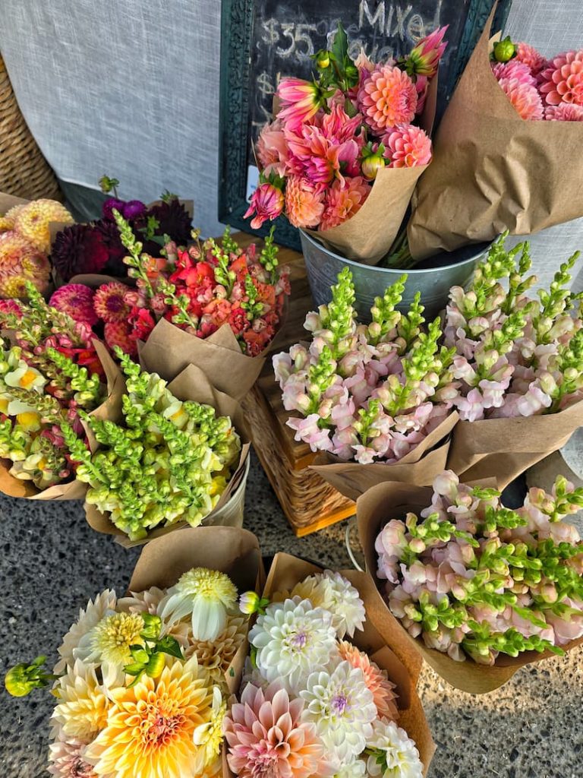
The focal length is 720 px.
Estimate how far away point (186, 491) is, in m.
0.908
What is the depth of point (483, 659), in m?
0.815
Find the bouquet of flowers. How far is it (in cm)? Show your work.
Pixel: (348, 147)
Edges: (306, 226), (442, 28)
Size in pixels = √((442 - 306)² + (226 - 28)²) = 240 px
Real size ≈ 29.6 cm
Distance = focal length × real size / size in pixels = 720 × 29.6 / 240 = 88.8 cm
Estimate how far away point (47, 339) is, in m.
0.980
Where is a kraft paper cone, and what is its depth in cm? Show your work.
Pixel: (373, 645)
Edges: (281, 553), (434, 749)
Size in pixels = √((434 - 281)² + (749 - 553)²) = 249 px
Real size ≈ 31.9 cm
Distance = focal length × real size / size in pixels = 720 × 31.9 / 249 = 92.2 cm
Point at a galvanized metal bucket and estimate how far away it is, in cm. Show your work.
Pixel: (383, 278)
Edges: (309, 274), (471, 278)
Size in pixels = √((471 - 309)² + (278 - 274)²) = 162 px
Real size ≈ 22.9 cm
Distance = focal length × real size / size in pixels = 720 × 22.9 / 162 = 101.8 cm
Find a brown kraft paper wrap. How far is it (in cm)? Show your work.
Pixel: (380, 205)
Edges: (348, 258), (436, 74)
Size in pixels = √((436 - 348)² + (258 - 74)²) = 204 px
Real size ≈ 25.9 cm
Distance = focal length × real size / size in pixels = 720 × 25.9 / 204 = 91.4 cm
